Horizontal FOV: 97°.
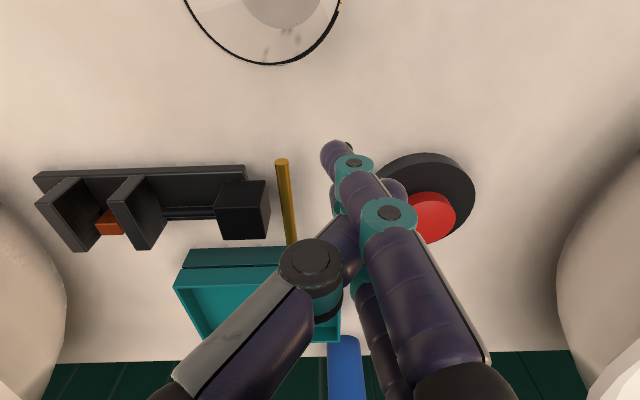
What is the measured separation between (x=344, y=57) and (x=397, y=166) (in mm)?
105

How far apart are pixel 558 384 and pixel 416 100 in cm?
108.3

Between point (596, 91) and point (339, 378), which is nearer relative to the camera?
point (596, 91)

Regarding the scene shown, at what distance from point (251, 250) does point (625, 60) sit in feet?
1.250

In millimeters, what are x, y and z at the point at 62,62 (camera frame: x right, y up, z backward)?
(-198, 106, -220)

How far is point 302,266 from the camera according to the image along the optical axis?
72 millimetres

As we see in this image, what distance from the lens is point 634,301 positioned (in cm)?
23.1

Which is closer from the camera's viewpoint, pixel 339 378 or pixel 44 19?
pixel 44 19

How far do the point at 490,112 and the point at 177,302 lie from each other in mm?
452

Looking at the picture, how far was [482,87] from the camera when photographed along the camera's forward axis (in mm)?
235

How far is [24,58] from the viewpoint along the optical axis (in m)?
0.218

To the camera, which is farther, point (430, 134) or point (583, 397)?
point (583, 397)

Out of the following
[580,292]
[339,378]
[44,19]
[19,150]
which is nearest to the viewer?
[44,19]

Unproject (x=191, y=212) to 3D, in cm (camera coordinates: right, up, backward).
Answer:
(-11.8, -1.1, -26.1)

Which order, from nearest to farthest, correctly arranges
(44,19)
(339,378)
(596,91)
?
(44,19), (596,91), (339,378)

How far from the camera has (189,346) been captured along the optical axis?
494mm

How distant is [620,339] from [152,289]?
0.510 m

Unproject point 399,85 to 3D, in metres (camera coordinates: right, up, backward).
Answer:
(0.065, 0.093, -0.233)

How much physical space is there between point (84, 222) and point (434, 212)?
1.062 ft

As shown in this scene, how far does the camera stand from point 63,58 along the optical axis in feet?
0.715

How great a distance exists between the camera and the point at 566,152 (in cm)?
27.2

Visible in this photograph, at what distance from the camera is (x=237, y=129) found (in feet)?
0.834

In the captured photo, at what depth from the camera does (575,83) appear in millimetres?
234
